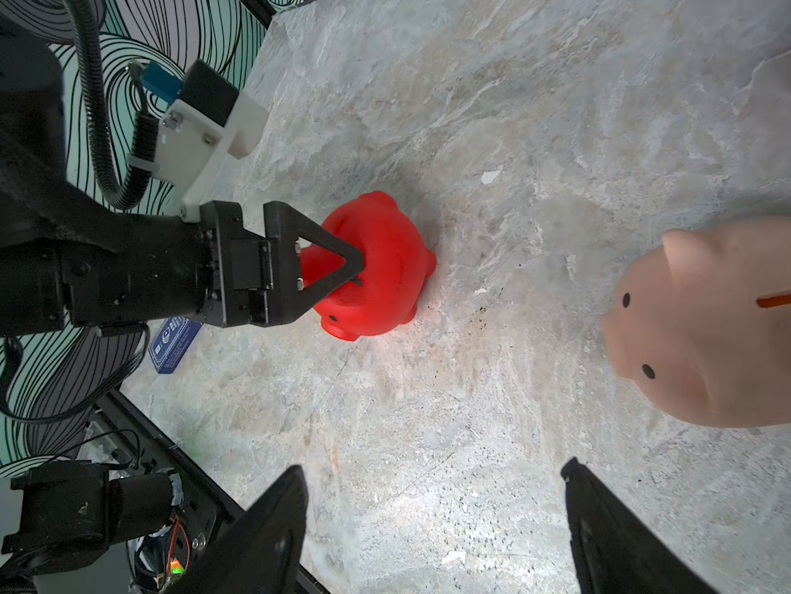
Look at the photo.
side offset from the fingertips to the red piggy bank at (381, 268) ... 4.0 cm left.
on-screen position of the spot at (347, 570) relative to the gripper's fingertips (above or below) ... Below.
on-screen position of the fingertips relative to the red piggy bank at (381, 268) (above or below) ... Below.
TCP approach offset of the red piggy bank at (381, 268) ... 19.0 cm.
